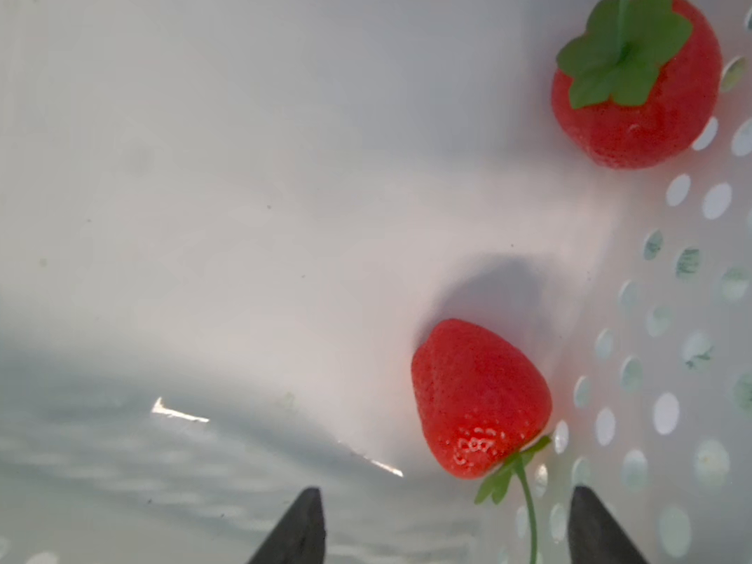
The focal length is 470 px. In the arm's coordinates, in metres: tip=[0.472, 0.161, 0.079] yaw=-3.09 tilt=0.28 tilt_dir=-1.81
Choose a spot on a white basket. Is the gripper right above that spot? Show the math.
White basket: pixel (208, 152)
Spot straight below the gripper: (424, 414)
Offset right in the picture ≈ -0.062 m
Offset up in the picture ≈ 0.067 m
Picture right, in the arm's axes = (cos(yaw), sin(yaw)) = (cos(-3.09), sin(-3.09)) = (-0.999, -0.052)
Picture up, in the arm's axes = (-sin(yaw), cos(yaw)) = (0.052, -0.999)
Move = offset right * picture right + offset up * picture up = -0.062 * (-0.999, -0.052) + 0.067 * (0.052, -0.999) = (0.065, -0.064) m
Goal = tip + move = (0.472, 0.161) + (0.065, -0.064) = (0.537, 0.097) m
Distance to move = sqrt(0.065^2 + (-0.064)^2) = 0.091 m
Lined up (within 0.02 m)? 0.091 >= 0.02, so no
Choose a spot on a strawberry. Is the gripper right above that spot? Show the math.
Strawberry: pixel (484, 397)
Spot straight below the gripper: (424, 414)
Offset right in the picture ≈ 0.015 m
Offset up in the picture ≈ 0.007 m
Picture right, in the arm's axes = (cos(yaw), sin(yaw)) = (cos(-3.09), sin(-3.09)) = (-0.999, -0.052)
Picture up, in the arm's axes = (-sin(yaw), cos(yaw)) = (0.052, -0.999)
Move = offset right * picture right + offset up * picture up = 0.015 * (-0.999, -0.052) + 0.007 * (0.052, -0.999) = (-0.015, -0.008) m
Goal = tip + move = (0.472, 0.161) + (-0.015, -0.008) = (0.457, 0.153) m
Distance to move = sqrt((-0.015)^2 + (-0.008)^2) = 0.017 m
Lined up (within 0.02 m)? 0.017 < 0.02, so yes
